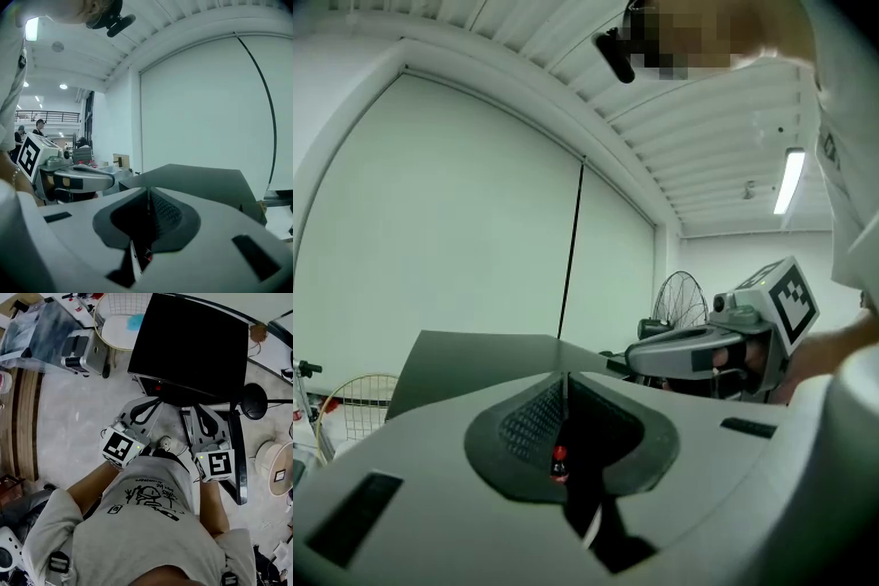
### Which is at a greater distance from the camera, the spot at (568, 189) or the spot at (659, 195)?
the spot at (659, 195)

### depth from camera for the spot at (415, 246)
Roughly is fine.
59cm

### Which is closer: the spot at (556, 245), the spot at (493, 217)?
the spot at (493, 217)

